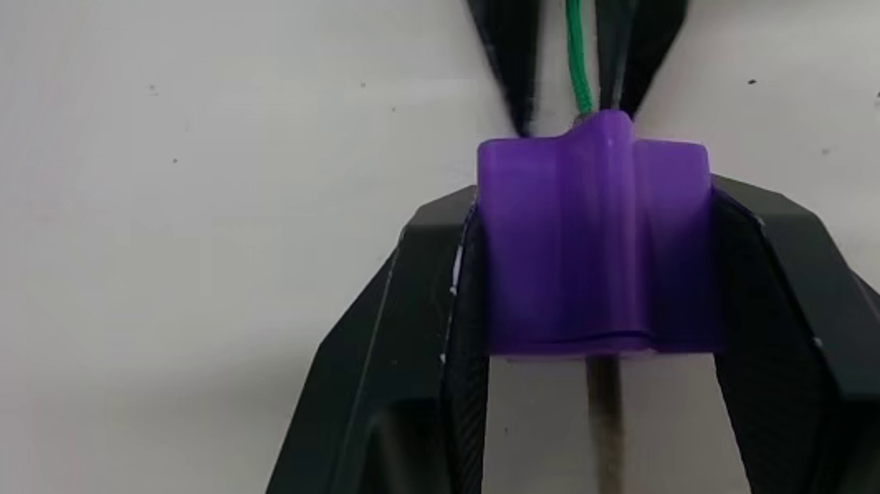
Prompt: Looking at the picture, what's the actual width of the purple block (inches)? Number only.
Response: 1.1

